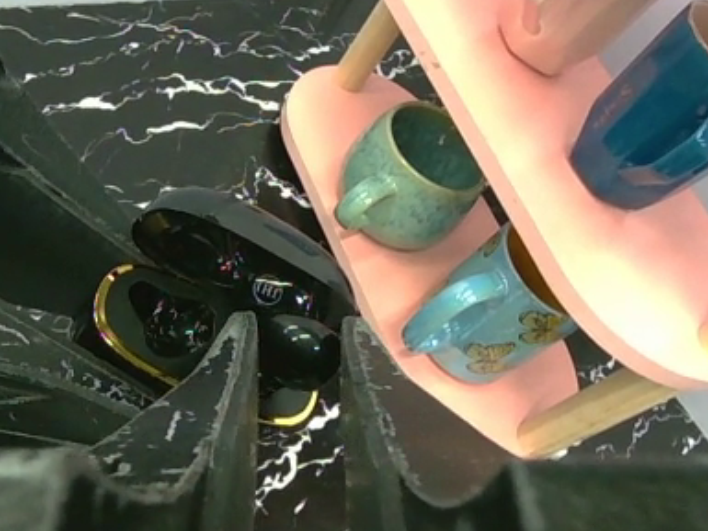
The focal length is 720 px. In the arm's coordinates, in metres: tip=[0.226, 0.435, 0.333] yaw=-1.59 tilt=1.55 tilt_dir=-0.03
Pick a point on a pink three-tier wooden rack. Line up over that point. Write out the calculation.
Pink three-tier wooden rack: pixel (651, 280)
Spot straight below the gripper: (300, 331)
Offset right in the picture ≈ 0.282 m
Offset up in the picture ≈ 0.171 m
Picture right, in the arm's axes = (cos(yaw), sin(yaw)) = (cos(-1.59), sin(-1.59)) = (-0.019, -1.000)
Picture up, in the arm's axes = (-sin(yaw), cos(yaw)) = (1.000, -0.019)
Move = offset right × picture right + offset up × picture up = 0.282 × (-0.019, -1.000) + 0.171 × (1.000, -0.019) = (0.166, -0.285) m
Target = tip + move = (0.226, 0.435) + (0.166, -0.285) = (0.392, 0.150) m
Distance to move = √(0.166² + (-0.285)²) = 0.330 m
Lined up before moving (within 0.02 m)? 0.330 ≥ 0.02, so no
